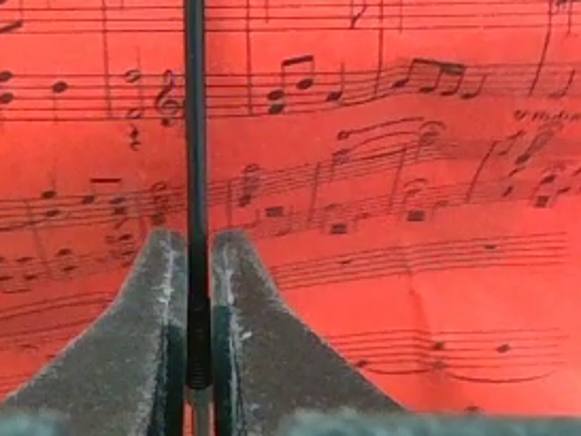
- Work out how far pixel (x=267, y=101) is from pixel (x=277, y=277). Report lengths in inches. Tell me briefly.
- The direct distance between pixel (x=267, y=101) and pixel (x=277, y=277) works out to 1.6 inches.
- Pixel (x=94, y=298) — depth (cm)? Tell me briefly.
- Pixel (x=94, y=298) appears at a camera distance of 17.9 centimetres.
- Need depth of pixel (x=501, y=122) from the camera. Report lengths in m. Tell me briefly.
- In camera coordinates, pixel (x=501, y=122) has a depth of 0.158 metres.
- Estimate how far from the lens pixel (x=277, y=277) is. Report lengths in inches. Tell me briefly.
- Pixel (x=277, y=277) is at a depth of 7.0 inches.
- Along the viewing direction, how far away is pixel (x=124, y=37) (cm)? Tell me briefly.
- Pixel (x=124, y=37) sits 14.2 centimetres from the camera.
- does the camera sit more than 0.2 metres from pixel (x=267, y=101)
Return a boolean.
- False
